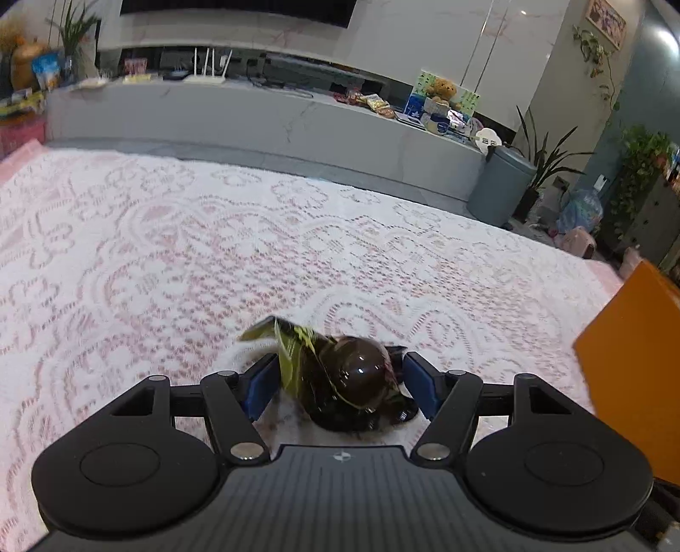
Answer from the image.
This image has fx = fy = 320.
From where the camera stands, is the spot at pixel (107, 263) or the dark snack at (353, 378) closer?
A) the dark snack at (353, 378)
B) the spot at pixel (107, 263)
A) the dark snack at (353, 378)
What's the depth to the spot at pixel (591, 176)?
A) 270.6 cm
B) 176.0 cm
B) 176.0 cm
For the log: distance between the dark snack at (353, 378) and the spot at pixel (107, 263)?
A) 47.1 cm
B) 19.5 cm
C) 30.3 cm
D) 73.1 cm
B) 19.5 cm
